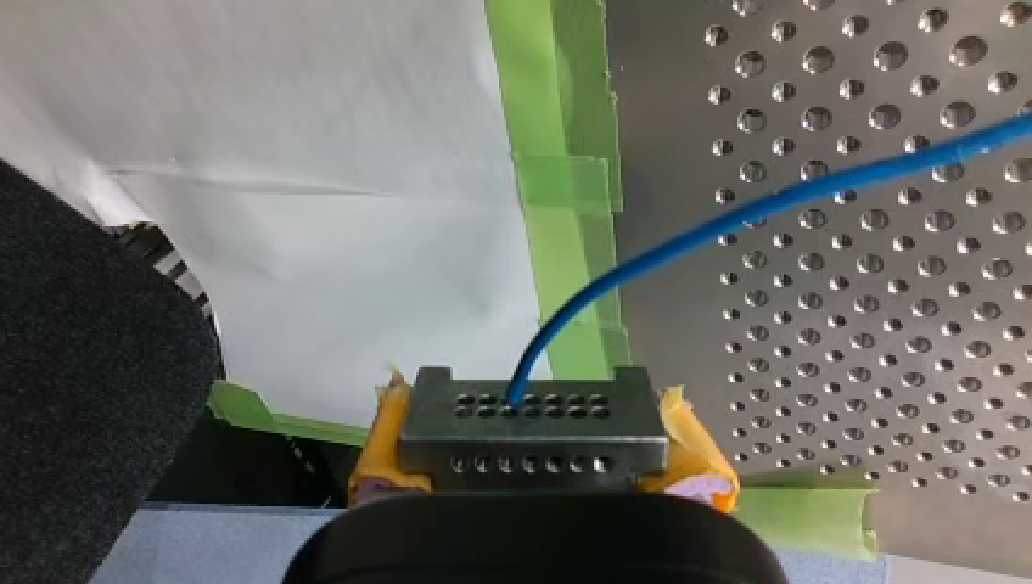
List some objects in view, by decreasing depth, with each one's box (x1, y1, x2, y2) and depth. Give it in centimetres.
green tape: [209, 380, 368, 445]; 54.2 cm
green tape: [735, 487, 876, 562]; 37.1 cm
white paper sheet: [0, 0, 538, 426]; 35.1 cm
green tape: [484, 0, 630, 380]; 25.7 cm

